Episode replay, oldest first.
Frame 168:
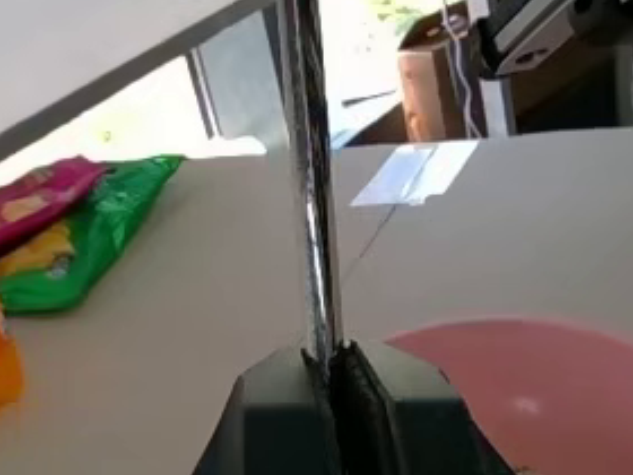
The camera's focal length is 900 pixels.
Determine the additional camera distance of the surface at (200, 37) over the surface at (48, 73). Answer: 278 millimetres.
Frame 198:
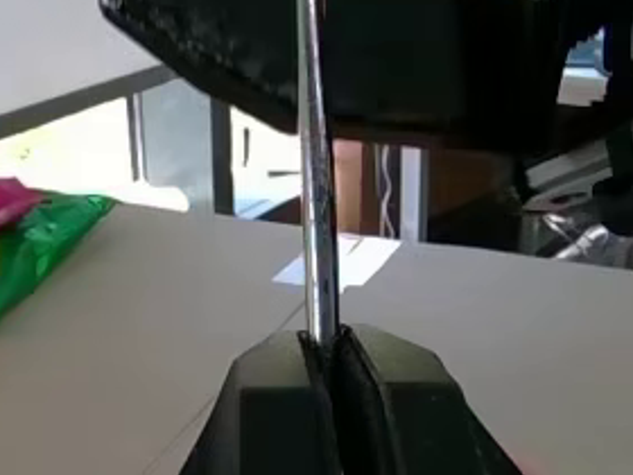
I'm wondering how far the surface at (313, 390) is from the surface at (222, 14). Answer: 55 millimetres.
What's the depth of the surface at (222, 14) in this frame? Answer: 113 millimetres.
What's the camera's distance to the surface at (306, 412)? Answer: 74 millimetres.
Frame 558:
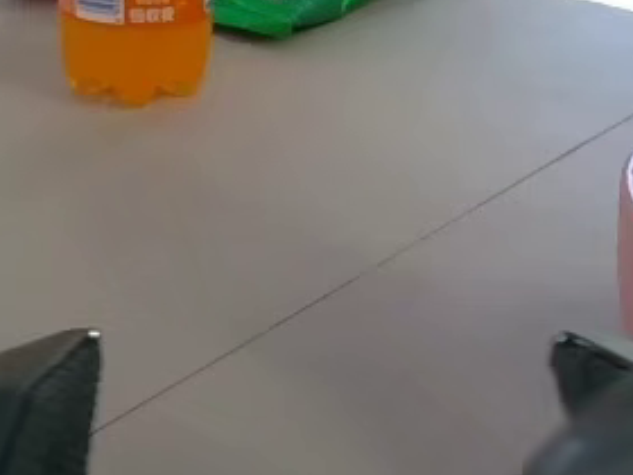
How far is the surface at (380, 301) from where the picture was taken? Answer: 245 millimetres.
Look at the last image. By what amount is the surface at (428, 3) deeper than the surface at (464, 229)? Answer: 274 millimetres.
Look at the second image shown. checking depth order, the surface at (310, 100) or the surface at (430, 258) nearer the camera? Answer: The surface at (310, 100).
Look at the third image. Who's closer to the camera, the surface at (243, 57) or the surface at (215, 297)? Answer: The surface at (215, 297).
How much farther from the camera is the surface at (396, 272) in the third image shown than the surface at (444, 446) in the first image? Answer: 188 millimetres.
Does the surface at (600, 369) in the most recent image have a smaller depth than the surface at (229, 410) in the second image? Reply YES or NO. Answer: NO.
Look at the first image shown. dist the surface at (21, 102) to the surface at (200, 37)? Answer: 375 millimetres.
